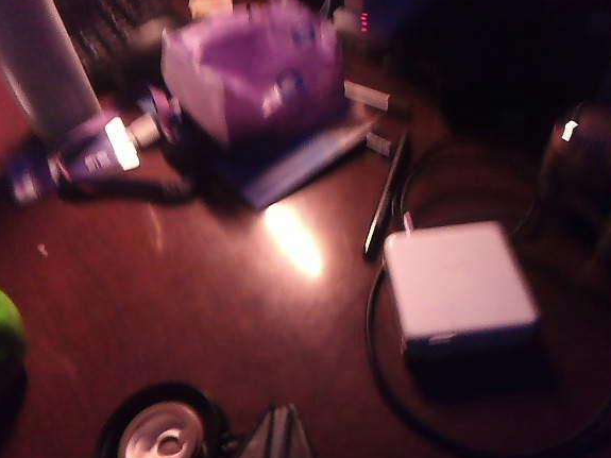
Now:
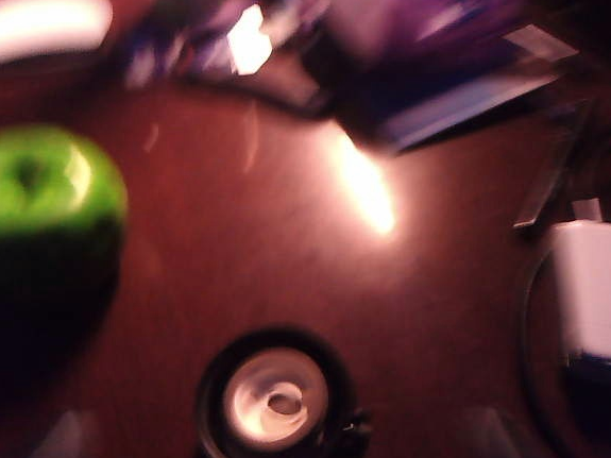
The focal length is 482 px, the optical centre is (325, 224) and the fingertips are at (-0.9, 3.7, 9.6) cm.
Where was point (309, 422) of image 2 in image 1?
[187, 452]
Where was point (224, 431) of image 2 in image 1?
out of view
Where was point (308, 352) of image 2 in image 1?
[183, 398]
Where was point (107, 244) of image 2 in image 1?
[5, 354]
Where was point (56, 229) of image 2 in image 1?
out of view
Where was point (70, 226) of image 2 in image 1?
out of view
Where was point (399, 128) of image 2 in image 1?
[252, 193]
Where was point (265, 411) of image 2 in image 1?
[156, 456]
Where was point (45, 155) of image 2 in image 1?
out of view
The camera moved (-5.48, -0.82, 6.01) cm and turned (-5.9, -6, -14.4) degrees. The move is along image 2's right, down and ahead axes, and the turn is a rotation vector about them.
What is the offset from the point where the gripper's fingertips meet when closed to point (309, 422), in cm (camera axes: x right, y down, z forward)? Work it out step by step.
Same point in image 1: (187, 452)
Lens distortion: small
Without the rotation = (187, 452) rotated by (5.9, 6, 14.4) degrees = (201, 357)
Parallax in x = 201 − 309 = -108 px
Pixels from centre = 201 − 325 = -124 px
Depth = (focal length × move right − pixels from centre × move ahead) ÷ parallax = (482 × (-5.48) − (-124) × 6.01) ÷ (-108) = (-2641.36 − (-745.24)) ÷ (-108) = -1896.12 ÷ (-108) = 17.6 cm
Right of the camera = (x − centre x) × depth ÷ focal length = (309 − 325) × 17.6 ÷ 482 = -0.6 cm
Down from the camera = (y − centre y) × depth ÷ focal length = (422 − 224) × 17.6 ÷ 482 = 7.2 cm
From the fingertips = (right, down, depth) − fingertips = (-0.6, 7.2, 17.6) − (-0.9, 3.7, 9.6) = (0.3, 3.5, 8.0) cm
Between the fingers? no
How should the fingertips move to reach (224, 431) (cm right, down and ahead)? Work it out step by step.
Same point in image 1: out of view, so can't triangulate
Estimated depth ≈ 18.0 cm
Right of the camera = (x − centre x) × depth ÷ focal length = (224 − 325) × 18.0 ÷ 482 = -3.8 cm
Down from the camera = (y − centre y) × depth ÷ focal length = (431 − 224) × 18.0 ÷ 482 = 7.7 cm
From the fingertips = (right, down, depth) − fingertips = (-3.8, 7.7, 18.0) − (-0.9, 3.7, 9.6) = (-2.9, 4.0, 8.4) cm
Between the fingers? no
